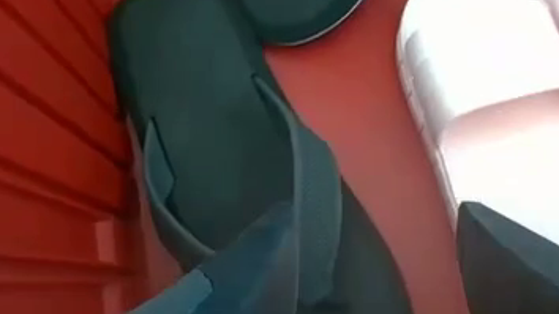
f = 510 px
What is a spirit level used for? It is used to check whether a surface is level or upright.
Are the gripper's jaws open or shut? Open, spread apart
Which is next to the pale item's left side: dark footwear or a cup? Footwear
How far back from the lens is the point at (x=35, y=202)? [metres] Number only. 0.20
dist the point at (x=135, y=60) to the spot near (x=223, y=144)? [metres] Number only. 0.08
Please give distance of the point at (x=351, y=108) from the point at (x=35, y=202). [metres] Number only. 0.20
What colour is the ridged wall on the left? The ridged wall is red.
At what distance from the camera does the spot near (x=223, y=144) appear? [metres] Number only. 0.30
